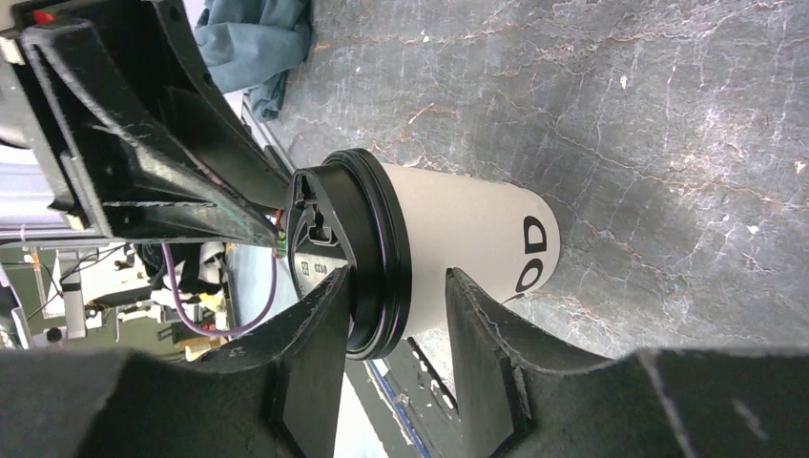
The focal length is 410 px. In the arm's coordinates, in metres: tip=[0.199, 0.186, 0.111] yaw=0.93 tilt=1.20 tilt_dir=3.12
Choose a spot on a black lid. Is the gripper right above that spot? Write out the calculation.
Black lid: at (346, 229)
Spot straight below the gripper: (490, 267)
Error right in the image ≈ -0.003 m
Error up in the image ≈ 0.018 m
Image right, in the arm's axes = (cos(yaw), sin(yaw)) = (cos(0.93), sin(0.93)) = (0.598, 0.802)
Image up, in the arm's axes = (-sin(yaw), cos(yaw)) = (-0.802, 0.598)
Move = error right * image right + error up * image up = -0.003 * (0.598, 0.802) + 0.018 * (-0.802, 0.598) = (-0.016, 0.008) m
Goal = tip + move = (0.199, 0.186) + (-0.016, 0.008) = (0.183, 0.194) m
Length of the move = sqrt((-0.016)^2 + 0.008^2) = 0.018 m
Lined up (within 0.02 m)? 0.018 < 0.02, so yes
